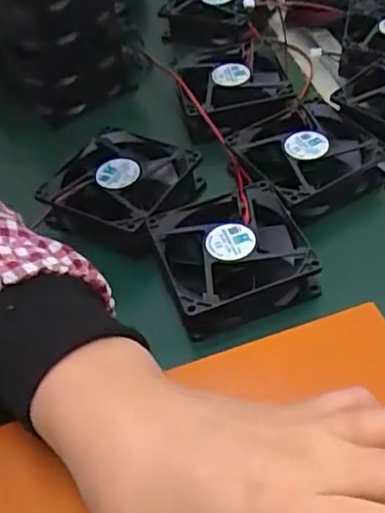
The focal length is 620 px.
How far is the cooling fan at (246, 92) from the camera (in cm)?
46.0
